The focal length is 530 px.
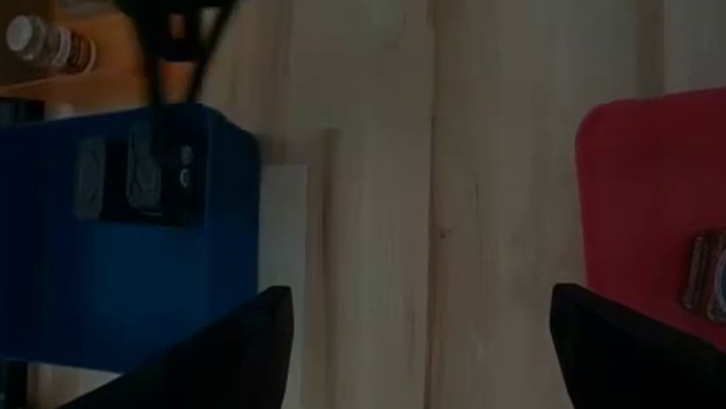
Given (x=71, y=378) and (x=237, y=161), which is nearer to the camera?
(x=237, y=161)

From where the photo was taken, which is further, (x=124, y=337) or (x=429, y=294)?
(x=124, y=337)

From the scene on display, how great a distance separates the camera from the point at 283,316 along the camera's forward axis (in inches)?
3.82

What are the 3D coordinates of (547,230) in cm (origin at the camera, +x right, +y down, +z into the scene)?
(11.4, 1.6, 32.5)

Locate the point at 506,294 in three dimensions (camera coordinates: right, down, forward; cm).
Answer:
(9.1, 5.7, 33.1)

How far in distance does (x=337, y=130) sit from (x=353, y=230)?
0.244ft

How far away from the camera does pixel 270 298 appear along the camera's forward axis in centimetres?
9.8

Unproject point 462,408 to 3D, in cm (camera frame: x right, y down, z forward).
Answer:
(6.4, 13.1, 33.6)

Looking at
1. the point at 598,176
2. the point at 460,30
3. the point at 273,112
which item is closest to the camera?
the point at 598,176

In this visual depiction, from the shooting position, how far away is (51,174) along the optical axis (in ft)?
1.625

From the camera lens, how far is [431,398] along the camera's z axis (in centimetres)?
34.4

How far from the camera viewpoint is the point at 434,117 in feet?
1.186

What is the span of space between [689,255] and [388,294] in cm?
18.3

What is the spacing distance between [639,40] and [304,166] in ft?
0.773

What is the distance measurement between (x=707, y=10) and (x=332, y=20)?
24.3cm

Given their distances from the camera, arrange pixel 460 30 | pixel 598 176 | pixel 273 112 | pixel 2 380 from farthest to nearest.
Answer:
pixel 2 380
pixel 273 112
pixel 460 30
pixel 598 176

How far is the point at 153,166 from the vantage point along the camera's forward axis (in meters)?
0.347

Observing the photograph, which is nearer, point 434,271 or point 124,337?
point 434,271

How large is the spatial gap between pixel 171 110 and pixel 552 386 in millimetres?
304

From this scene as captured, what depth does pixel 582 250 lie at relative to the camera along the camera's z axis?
0.316 meters

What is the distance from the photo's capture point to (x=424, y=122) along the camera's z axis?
14.34 inches

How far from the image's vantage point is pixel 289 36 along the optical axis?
41.4cm

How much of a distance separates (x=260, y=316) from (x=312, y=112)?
32.5 cm
